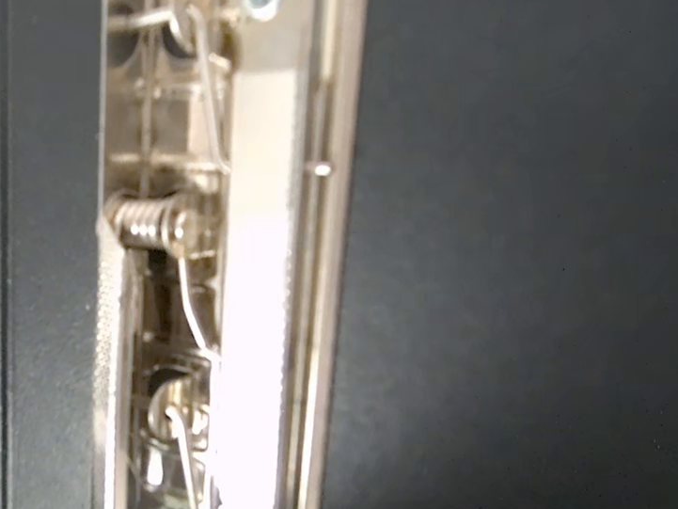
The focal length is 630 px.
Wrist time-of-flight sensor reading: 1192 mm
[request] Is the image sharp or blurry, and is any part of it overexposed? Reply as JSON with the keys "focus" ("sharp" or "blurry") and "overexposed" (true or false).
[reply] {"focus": "blurry", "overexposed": true}
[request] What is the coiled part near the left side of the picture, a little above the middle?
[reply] It is a metal spring.
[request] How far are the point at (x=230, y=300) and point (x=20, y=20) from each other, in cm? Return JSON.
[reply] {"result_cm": 5.3}
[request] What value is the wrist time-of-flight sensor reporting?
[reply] The wrist time-of-flight sensor is reporting 1192 mm.
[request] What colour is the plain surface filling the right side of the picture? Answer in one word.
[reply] Black
